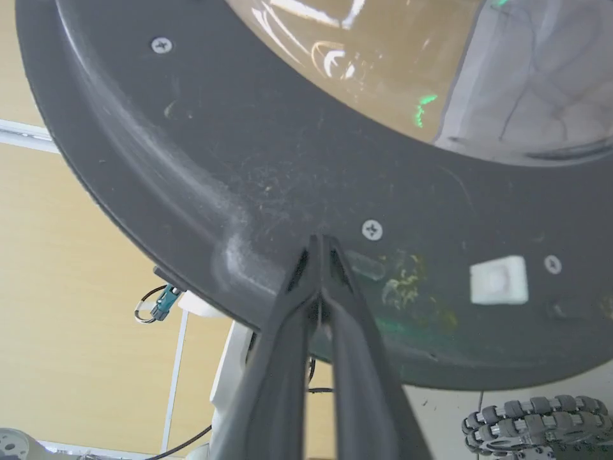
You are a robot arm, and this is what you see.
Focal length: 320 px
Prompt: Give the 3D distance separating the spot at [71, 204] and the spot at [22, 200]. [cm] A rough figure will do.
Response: about 12 centimeters

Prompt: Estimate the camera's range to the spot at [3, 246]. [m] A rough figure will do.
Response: about 0.77 meters

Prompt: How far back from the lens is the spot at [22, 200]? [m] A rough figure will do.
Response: about 0.75 meters

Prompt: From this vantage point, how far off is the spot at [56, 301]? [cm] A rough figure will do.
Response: about 80 centimeters

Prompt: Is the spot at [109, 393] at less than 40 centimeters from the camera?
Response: no

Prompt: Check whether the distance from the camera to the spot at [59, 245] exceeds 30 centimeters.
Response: yes

